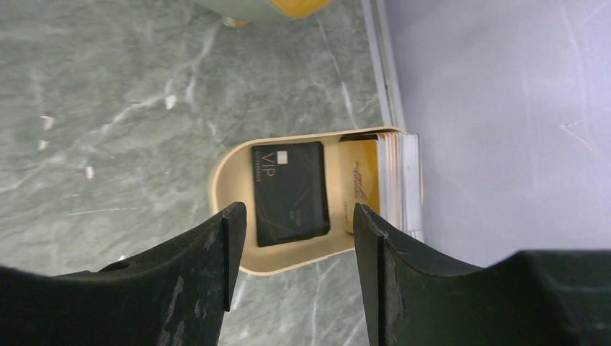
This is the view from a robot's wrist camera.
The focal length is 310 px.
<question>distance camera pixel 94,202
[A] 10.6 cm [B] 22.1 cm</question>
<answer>B</answer>
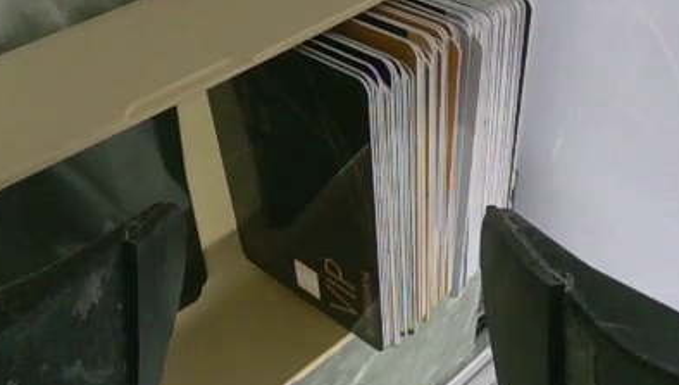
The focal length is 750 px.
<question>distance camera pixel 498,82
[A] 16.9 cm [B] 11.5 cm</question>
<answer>A</answer>
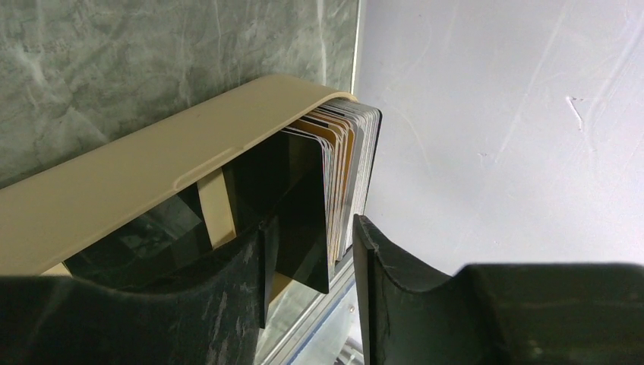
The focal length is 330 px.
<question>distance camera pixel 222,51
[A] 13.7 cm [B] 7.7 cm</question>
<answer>A</answer>
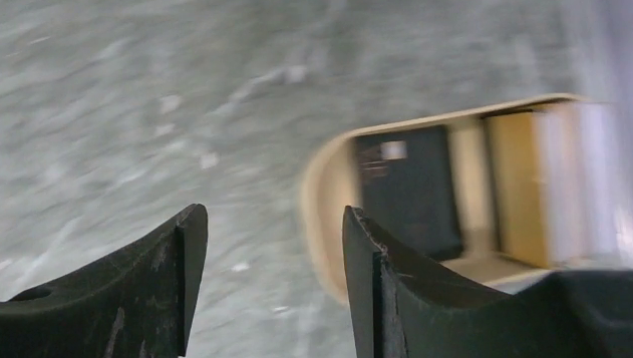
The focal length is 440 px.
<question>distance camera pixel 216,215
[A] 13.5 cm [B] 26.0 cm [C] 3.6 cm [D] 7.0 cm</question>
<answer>B</answer>
